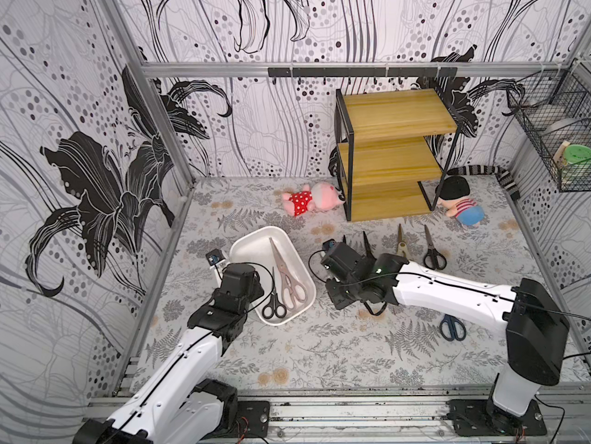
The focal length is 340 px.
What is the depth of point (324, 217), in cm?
113.1
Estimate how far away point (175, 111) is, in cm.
106.7
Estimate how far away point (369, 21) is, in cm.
86.2
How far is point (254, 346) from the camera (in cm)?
86.2
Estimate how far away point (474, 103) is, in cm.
105.1
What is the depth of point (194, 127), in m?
1.105
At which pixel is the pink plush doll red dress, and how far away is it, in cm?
(322, 196), 109.6 cm
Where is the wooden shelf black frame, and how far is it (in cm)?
(394, 149), 109.3 cm
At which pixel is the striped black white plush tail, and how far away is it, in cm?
(507, 179), 122.8 cm
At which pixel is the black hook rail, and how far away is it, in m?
(272, 72), 0.920 m
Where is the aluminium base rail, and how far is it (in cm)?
(572, 417), 75.0 cm
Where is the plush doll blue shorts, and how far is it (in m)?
(454, 191), 1.088 m
